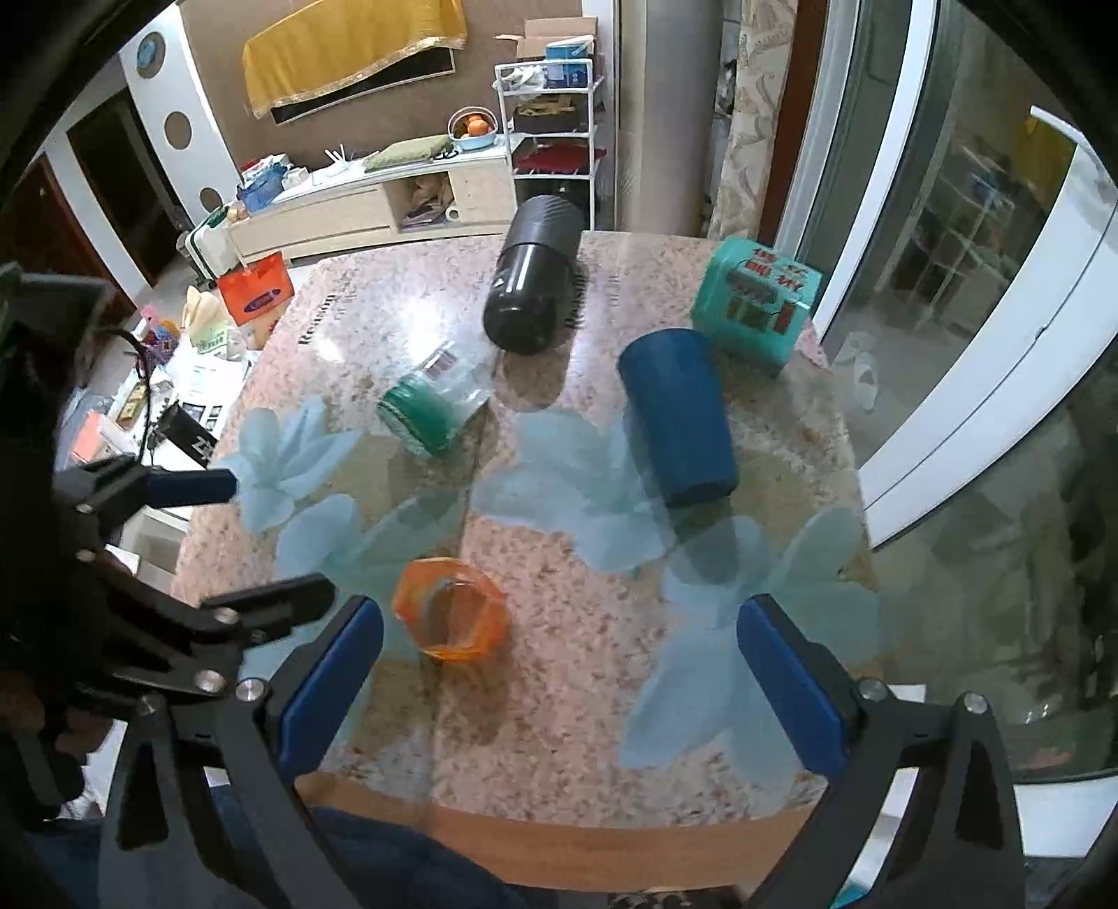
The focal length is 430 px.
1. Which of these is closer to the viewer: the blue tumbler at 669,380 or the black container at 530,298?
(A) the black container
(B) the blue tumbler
B
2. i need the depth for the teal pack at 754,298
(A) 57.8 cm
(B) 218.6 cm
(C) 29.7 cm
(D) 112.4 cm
C
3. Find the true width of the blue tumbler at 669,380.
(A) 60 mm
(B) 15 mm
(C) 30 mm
A
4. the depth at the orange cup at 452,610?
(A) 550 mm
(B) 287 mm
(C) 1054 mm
B
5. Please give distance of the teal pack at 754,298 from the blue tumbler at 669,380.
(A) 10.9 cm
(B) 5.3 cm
A
